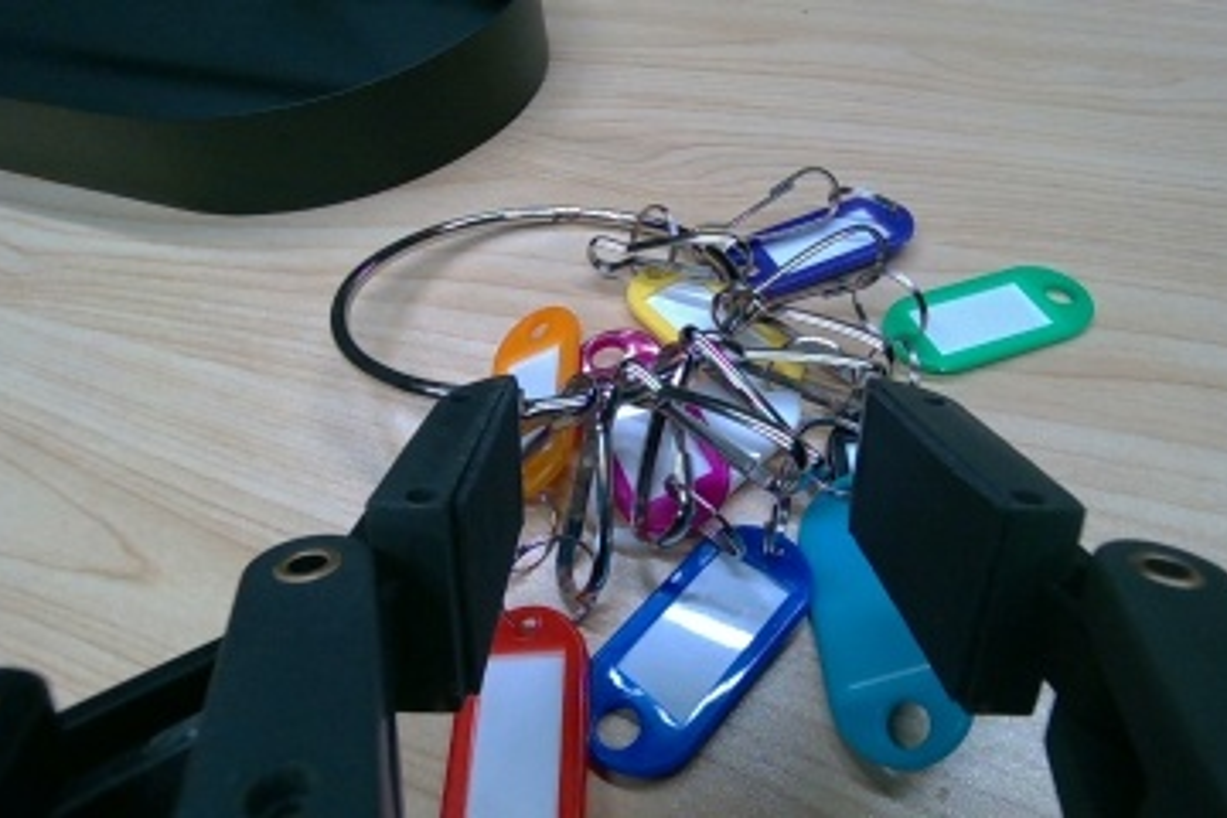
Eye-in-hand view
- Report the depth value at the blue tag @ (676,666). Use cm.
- 11.7 cm
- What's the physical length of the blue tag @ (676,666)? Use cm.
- 4.7 cm
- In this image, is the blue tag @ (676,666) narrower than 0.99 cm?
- no
